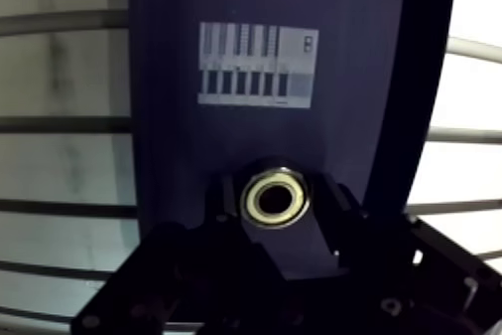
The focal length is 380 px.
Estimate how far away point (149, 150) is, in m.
0.17
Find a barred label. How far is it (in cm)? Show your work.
Pixel: (258, 64)
Opposite edges: (198, 62), (314, 68)
Span in the image = √((314 − 198)² + (68 − 62)²) = 116 px
Real span ≈ 5.0 cm
Depth = focal length × real span ÷ span in the image = 380 × 5.0 ÷ 116 = 16.4 cm
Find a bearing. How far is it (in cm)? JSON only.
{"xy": [274, 199], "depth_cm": 18.2}
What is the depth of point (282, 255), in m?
0.21
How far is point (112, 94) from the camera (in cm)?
16.9
